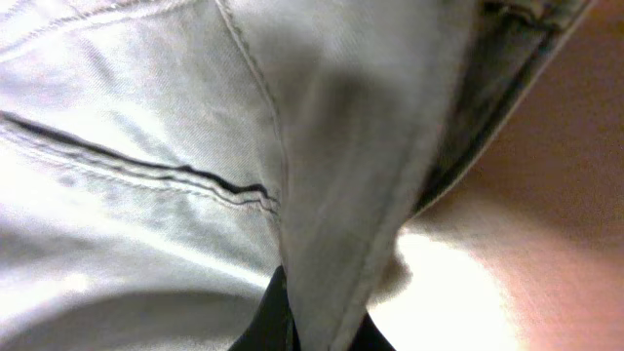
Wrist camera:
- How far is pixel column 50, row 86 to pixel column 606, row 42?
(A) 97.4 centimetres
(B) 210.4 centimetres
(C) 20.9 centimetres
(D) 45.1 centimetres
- (C) 20.9 centimetres
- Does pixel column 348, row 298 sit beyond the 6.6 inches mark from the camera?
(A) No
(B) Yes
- (A) No
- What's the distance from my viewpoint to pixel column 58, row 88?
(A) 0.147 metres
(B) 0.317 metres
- (A) 0.147 metres
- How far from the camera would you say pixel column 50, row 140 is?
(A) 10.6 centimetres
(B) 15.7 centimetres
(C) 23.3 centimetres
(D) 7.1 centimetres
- (B) 15.7 centimetres
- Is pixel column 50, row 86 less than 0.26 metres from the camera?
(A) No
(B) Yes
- (B) Yes
